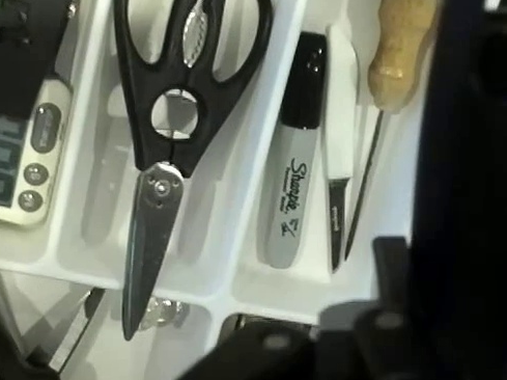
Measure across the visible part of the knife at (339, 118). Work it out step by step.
Actual size ~ 14.2 cm
Edge pixels: (336, 270), (342, 25)
Apparent size = sqrt((342 - 336)**2 + (270 - 25)**2) = 245 px
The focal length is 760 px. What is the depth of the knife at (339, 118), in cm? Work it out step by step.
Distance = focal length * actual size / apparent size = 760 * 14.2 / 245 = 44.0 cm
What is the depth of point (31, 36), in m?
0.390
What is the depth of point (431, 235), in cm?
14.9
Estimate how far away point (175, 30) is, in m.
0.391
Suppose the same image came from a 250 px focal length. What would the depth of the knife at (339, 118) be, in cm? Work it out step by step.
Distance = focal length * actual size / apparent size = 250 * 14.2 / 245 = 14.5 cm
